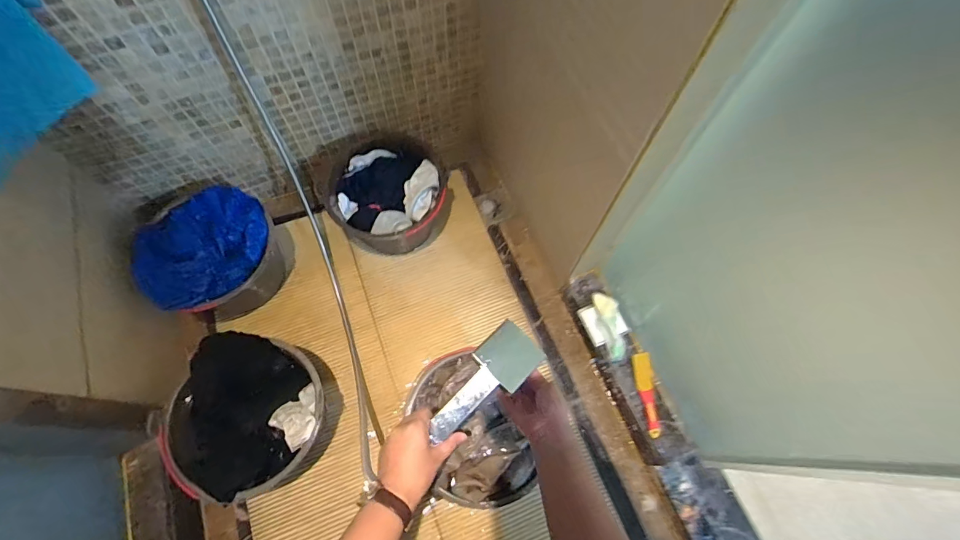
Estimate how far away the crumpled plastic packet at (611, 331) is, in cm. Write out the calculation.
Edges: (603, 293), (617, 361)
True span parallel to the image plane ~ 15.1 cm
Span in the image = sqrt((617 - 603)**2 + (361 - 293)**2) = 69 px
Focal length ~ 420 px
Depth = focal length * true span / span in the image = 420 * 15.1 / 69 = 91.9 cm
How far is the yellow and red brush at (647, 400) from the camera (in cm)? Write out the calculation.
Edges: (640, 351), (654, 438)
True span parallel to the image plane ~ 17.9 cm
Span in the image = sqrt((654 - 640)**2 + (438 - 351)**2) = 88 px
Depth = focal length * true span / span in the image = 420 * 17.9 / 88 = 85.4 cm
